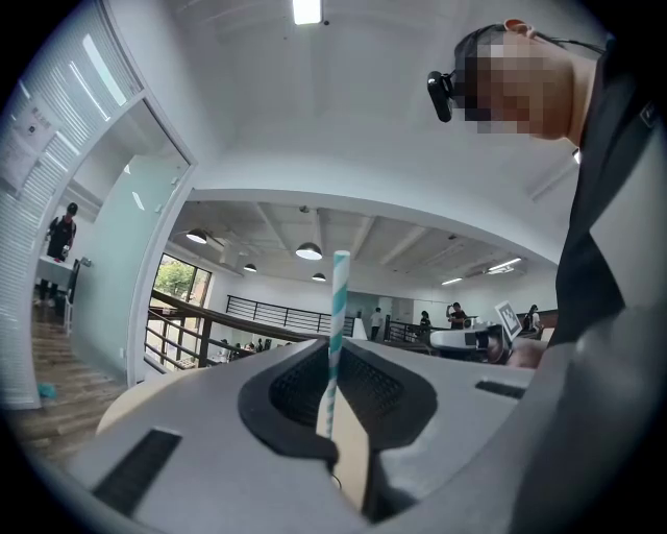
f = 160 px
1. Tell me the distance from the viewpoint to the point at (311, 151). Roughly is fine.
Around 56 inches.
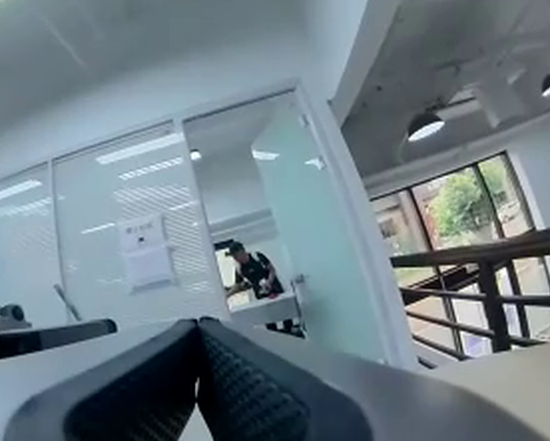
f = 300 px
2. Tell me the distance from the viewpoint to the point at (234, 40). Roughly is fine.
Around 79 inches.
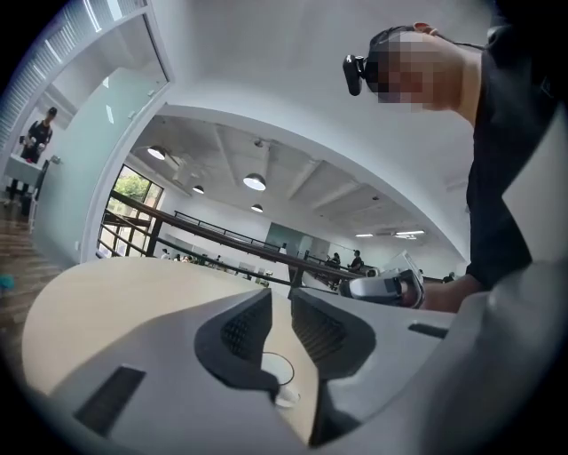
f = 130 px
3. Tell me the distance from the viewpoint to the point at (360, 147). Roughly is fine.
Around 51 inches.
